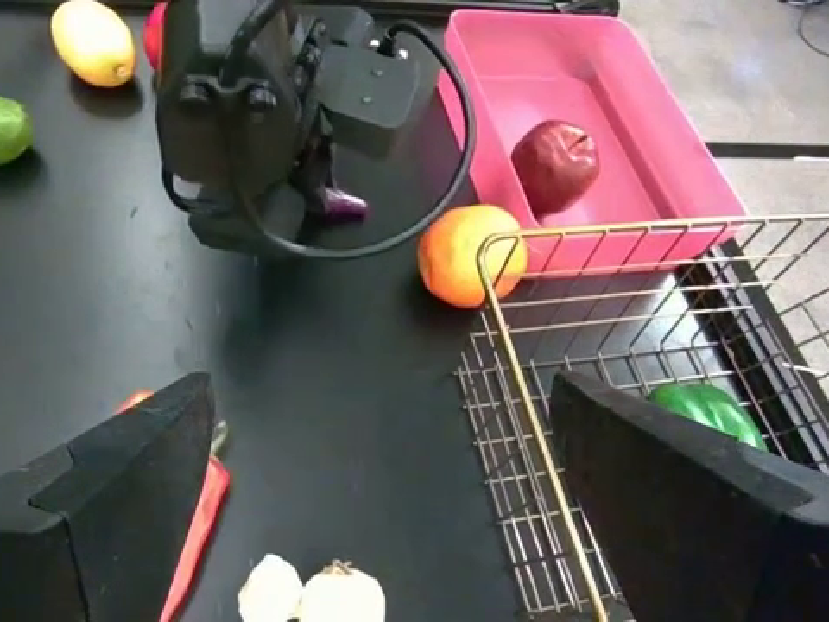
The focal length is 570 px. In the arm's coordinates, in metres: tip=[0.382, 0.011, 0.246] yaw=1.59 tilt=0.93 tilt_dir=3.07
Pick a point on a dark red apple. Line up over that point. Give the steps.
Dark red apple: pixel (556, 161)
Spot straight below the gripper: (309, 571)
Error right in the picture ≈ 0.168 m
Error up in the picture ≈ 0.272 m
Picture right, in the arm's axes = (cos(yaw), sin(yaw)) = (cos(1.59), sin(1.59)) = (-0.019, 1.000)
Picture up, in the arm's axes = (-sin(yaw), cos(yaw)) = (-1.000, -0.019)
Move = error right · picture right + error up · picture up = 0.168 · (-0.019, 1.000) + 0.272 · (-1.000, -0.019) = (-0.275, 0.163) m
Target = tip + move = (0.382, 0.011) + (-0.275, 0.163) = (0.107, 0.174) m
Distance to move = √((-0.275)² + 0.163²) = 0.320 m
Already lined up (within 0.02 m)? 0.320 ≥ 0.02, so no
